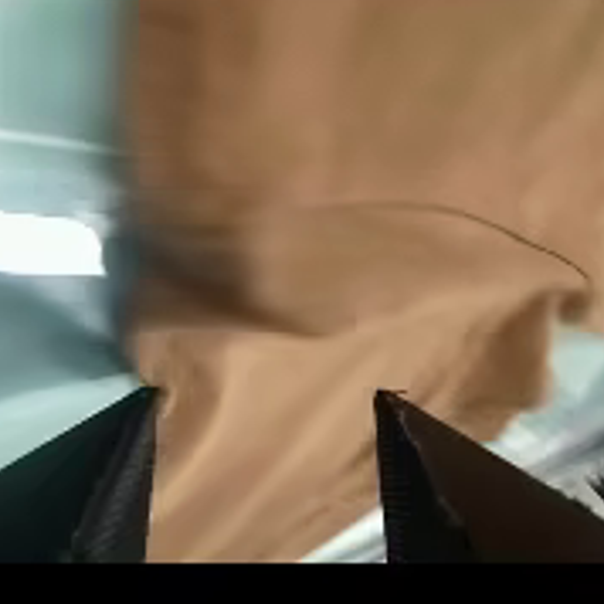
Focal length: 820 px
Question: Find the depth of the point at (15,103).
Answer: 11.3 centimeters

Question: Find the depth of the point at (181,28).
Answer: 12.3 centimeters

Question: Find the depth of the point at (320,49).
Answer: 14.5 centimeters

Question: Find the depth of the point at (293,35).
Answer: 13.8 centimeters

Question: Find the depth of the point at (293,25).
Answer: 13.7 centimeters

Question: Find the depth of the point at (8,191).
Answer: 12.1 centimeters

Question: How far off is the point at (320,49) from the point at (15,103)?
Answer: 5.7 centimeters

